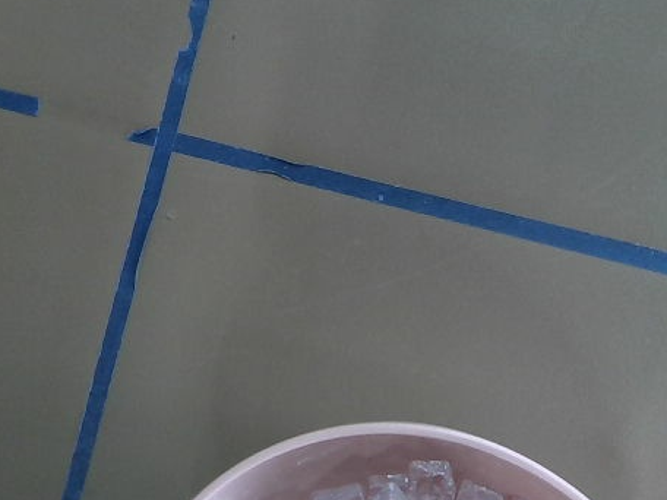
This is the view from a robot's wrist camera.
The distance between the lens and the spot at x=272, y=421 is 0.334 m.
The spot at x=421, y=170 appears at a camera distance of 0.328 m.
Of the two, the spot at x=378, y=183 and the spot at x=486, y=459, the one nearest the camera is the spot at x=486, y=459.
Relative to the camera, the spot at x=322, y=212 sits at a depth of 0.334 m.
